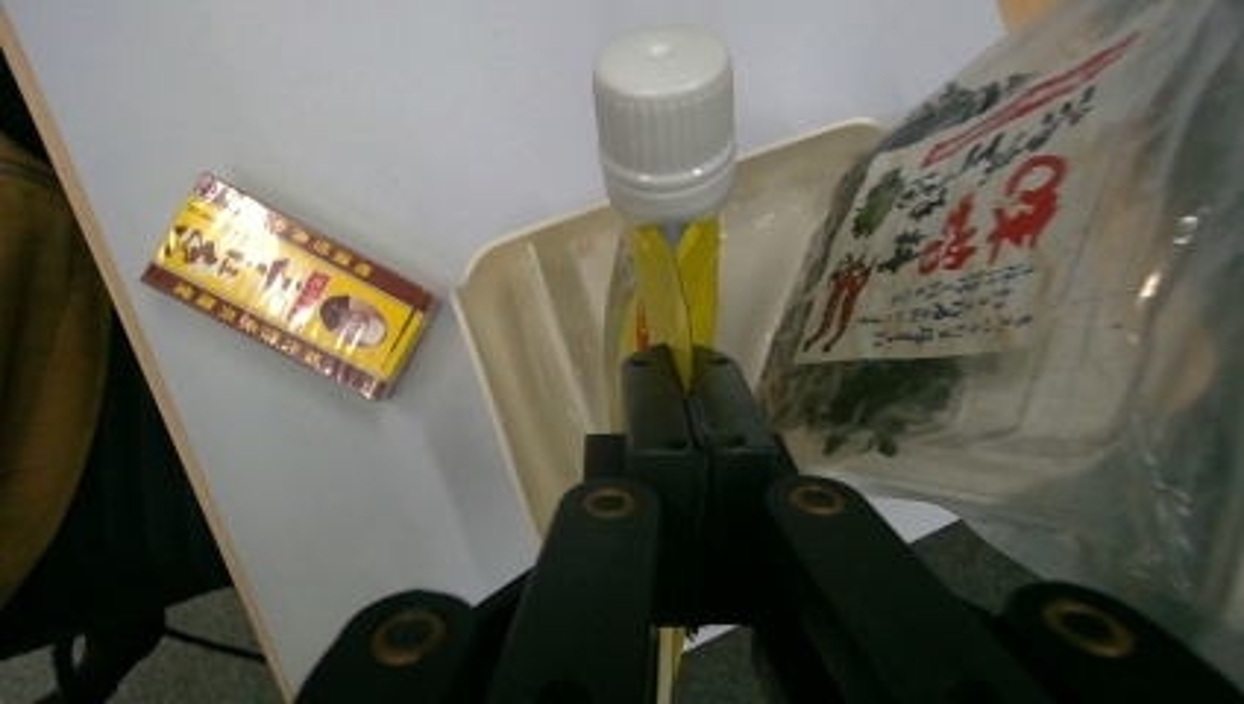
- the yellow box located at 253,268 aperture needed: 58 mm.
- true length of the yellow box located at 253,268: 120 mm.
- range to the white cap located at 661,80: 86 mm.
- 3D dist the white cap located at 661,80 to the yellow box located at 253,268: 275 mm.
